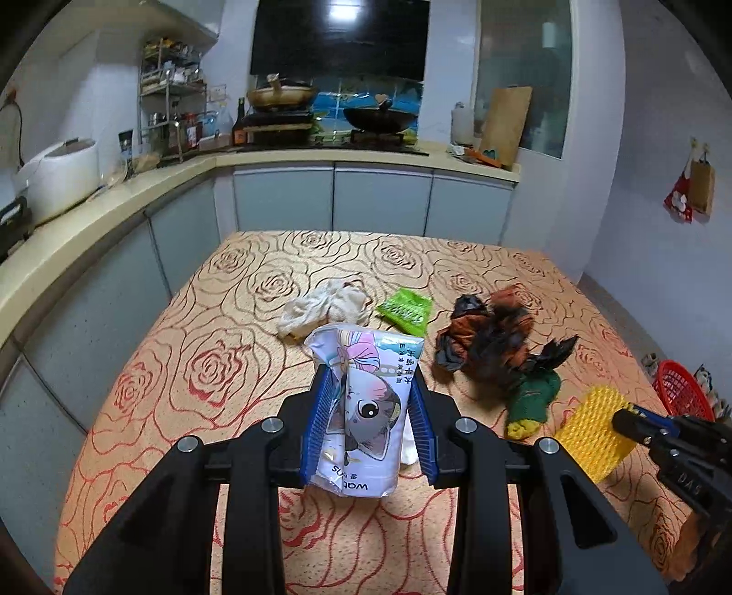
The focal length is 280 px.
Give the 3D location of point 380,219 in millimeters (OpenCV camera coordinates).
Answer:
(55, -322, 1035)

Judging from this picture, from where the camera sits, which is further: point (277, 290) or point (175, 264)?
point (175, 264)

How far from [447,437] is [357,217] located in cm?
101.7

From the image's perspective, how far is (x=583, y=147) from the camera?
653mm

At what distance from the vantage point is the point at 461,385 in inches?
9.62

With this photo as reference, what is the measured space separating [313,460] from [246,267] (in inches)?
14.52

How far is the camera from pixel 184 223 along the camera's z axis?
2.174 ft

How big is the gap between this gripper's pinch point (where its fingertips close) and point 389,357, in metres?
0.029

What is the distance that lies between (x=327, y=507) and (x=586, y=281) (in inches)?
105.35

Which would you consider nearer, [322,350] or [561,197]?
[322,350]

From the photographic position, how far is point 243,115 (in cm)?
109.7

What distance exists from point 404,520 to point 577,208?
44.40 inches

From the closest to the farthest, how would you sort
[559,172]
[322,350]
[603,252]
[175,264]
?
[322,350] → [175,264] → [559,172] → [603,252]

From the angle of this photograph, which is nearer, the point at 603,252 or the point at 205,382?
the point at 205,382

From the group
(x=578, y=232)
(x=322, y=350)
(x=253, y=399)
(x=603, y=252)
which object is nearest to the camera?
(x=322, y=350)

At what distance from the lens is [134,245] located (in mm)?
433

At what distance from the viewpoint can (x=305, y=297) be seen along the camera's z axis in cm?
26.1

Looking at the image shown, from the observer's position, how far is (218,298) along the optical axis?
325 millimetres

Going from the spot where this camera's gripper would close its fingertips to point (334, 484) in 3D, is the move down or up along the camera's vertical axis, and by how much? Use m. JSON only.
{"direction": "down", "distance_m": 0.042}

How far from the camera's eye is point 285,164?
34.28 inches

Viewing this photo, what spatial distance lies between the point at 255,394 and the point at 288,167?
2.874ft

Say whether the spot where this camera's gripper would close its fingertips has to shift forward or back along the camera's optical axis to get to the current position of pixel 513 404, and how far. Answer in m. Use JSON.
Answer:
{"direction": "forward", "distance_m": 0.075}

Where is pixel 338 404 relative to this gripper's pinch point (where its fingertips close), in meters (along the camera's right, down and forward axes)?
(-0.011, 0.007, -0.020)

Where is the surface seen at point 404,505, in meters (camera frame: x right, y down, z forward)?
(0.026, 0.136, 0.154)

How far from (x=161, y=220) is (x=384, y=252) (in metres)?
0.548

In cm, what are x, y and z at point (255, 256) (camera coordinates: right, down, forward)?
(-17.6, -7.7, 42.1)

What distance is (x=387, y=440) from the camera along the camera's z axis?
0.103 m
